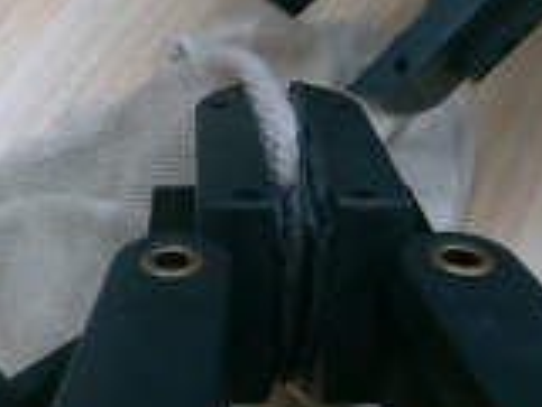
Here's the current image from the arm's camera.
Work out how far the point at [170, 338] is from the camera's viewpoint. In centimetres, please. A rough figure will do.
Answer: Roughly 6 cm.
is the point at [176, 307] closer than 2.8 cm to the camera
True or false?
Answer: False.
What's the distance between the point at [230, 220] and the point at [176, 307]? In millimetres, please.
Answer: Roughly 16 mm.
